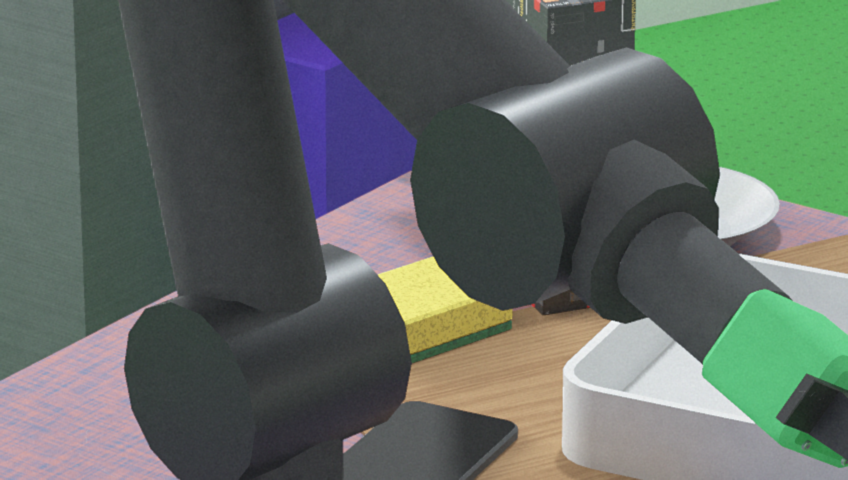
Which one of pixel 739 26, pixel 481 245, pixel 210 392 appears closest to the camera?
pixel 481 245

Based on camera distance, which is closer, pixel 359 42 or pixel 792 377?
pixel 792 377

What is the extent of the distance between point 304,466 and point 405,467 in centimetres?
20.6

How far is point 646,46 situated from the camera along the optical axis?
544.8 cm

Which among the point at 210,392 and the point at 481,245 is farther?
the point at 210,392

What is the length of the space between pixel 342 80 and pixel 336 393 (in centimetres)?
208.5

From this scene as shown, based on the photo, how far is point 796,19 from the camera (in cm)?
556.7

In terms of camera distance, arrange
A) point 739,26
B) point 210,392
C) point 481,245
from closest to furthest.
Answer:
point 481,245, point 210,392, point 739,26

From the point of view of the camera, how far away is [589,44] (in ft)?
7.147

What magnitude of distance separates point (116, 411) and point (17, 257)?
1.787 meters

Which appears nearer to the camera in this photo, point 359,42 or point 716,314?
point 716,314

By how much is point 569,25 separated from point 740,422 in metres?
0.311

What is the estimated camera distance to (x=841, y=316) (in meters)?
2.181

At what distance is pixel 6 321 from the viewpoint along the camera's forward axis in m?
3.922

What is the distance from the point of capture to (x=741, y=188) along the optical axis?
239.5 centimetres

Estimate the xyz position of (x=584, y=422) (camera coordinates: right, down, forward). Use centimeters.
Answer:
(9.2, 10.5, 203.1)

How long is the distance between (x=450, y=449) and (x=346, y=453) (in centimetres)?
6.0

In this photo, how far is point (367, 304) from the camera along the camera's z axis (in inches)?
71.82

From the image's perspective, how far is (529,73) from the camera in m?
1.678

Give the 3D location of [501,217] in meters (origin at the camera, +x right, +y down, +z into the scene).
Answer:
(0.036, -0.011, 1.659)

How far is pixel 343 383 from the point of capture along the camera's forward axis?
1807 mm

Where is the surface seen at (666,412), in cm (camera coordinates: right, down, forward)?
(13.8, 9.8, 200.3)

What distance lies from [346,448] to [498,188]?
0.445 m
